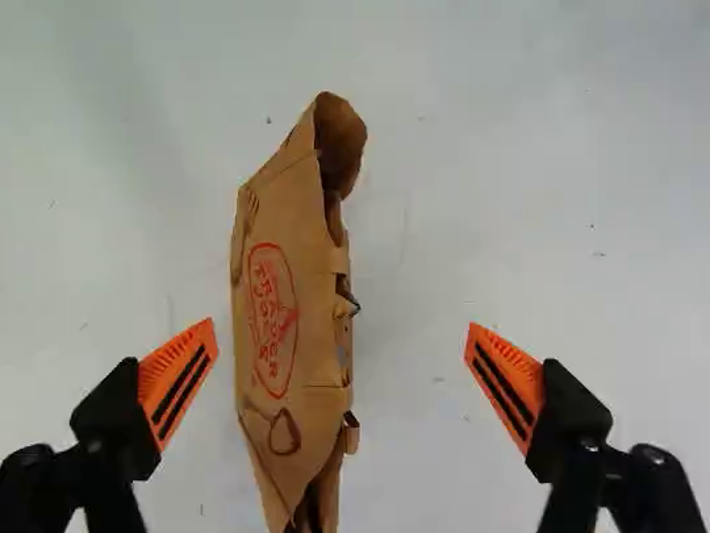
Operator: What's the depth to the paper bag seen at column 284, row 283 (mm)?
Robot: 303 mm
Operator: between point column 342, row 500 and point column 562, row 295 which is further from camera
Robot: point column 562, row 295
Operator: Along the viewing direction, how far away is point column 203, row 8 (mm)?
Robot: 523 mm
Operator: Tell me: point column 317, row 204 or point column 551, row 38, which is nearer the camera?
Robot: point column 317, row 204
Operator: If I'm looking through this camera, how far away is point column 249, row 70 (mm)?
Robot: 534 mm
Operator: please estimate depth for point column 652, row 361
Answer in mm.
Robot: 678 mm
Operator: From the paper bag seen at column 284, row 283, how far is point column 249, row 70 (mm)?
Robot: 440 mm
